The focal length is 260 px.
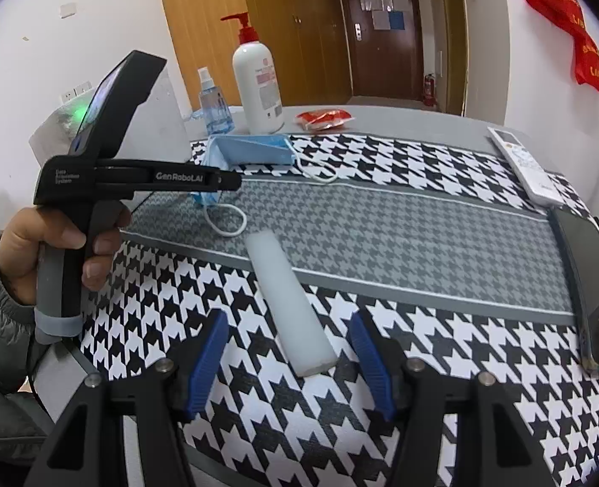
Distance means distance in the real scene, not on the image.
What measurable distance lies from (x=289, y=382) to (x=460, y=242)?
149 millimetres

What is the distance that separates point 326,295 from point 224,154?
0.216 meters

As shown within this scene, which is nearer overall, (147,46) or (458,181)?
(458,181)

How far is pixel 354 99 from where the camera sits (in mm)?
3155

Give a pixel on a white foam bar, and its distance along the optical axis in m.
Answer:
(288,302), 0.141 m

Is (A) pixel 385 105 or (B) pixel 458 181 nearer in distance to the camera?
(B) pixel 458 181

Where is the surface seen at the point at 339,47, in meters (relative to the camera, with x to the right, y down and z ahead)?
(0.508, -2.383, 2.467)

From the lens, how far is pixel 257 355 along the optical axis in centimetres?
12.9

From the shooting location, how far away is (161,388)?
0.061m

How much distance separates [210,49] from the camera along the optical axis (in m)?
1.149

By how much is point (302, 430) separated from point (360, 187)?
19.7 centimetres

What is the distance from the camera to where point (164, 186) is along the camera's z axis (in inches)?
5.47

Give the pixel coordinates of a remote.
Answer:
(523,166)

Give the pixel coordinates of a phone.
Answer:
(593, 280)

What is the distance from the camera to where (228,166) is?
296 mm

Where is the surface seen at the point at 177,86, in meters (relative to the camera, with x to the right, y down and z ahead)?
(-0.775, -1.023, 1.321)

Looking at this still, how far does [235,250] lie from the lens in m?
0.191

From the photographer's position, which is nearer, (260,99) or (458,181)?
(458,181)

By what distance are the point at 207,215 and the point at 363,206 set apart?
0.460 ft

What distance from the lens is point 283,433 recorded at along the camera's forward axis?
3.81 inches
